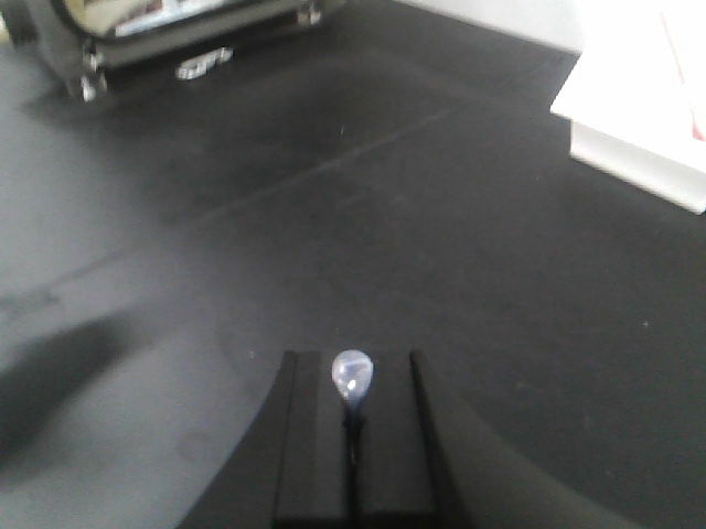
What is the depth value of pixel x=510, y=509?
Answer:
~6.4 centimeters
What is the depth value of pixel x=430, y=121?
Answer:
~63.4 centimeters
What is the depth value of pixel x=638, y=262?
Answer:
~42.0 centimeters
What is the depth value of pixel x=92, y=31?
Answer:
~67.7 centimeters
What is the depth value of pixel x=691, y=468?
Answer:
~29.3 centimeters
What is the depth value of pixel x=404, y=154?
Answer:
~57.8 centimeters
